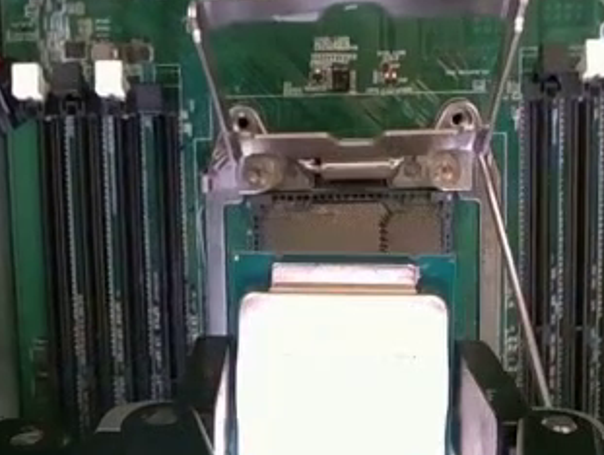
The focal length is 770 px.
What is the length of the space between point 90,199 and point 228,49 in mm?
54

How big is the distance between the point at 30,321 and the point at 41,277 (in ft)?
0.044

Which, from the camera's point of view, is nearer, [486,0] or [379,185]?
[486,0]

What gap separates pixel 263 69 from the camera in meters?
0.197

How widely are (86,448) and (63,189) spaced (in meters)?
0.108

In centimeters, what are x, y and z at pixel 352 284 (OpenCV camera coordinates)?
(1.0, 1.1, 14.9)

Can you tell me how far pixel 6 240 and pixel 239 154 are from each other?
2.75 inches

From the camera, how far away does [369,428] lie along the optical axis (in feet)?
0.473

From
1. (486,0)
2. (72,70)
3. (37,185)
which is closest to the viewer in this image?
(486,0)

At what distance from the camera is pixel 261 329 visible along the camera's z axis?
0.472 ft

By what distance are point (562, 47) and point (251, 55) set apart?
0.077 metres

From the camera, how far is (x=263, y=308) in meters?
0.144

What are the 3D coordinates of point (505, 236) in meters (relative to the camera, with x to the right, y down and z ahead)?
(0.050, 0.002, 0.190)

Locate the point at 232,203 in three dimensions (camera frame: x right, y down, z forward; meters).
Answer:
(-0.018, -0.007, 0.201)

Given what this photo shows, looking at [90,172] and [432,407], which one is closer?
[432,407]

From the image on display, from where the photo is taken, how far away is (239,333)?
0.474 feet

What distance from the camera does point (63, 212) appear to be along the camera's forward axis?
20.2cm

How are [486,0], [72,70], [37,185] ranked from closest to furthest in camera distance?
[486,0] → [72,70] → [37,185]

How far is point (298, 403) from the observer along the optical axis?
144 millimetres

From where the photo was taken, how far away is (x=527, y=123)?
0.195 m

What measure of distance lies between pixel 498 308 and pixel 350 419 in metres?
0.075

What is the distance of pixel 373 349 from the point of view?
0.143 metres

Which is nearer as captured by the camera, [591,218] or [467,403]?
[467,403]
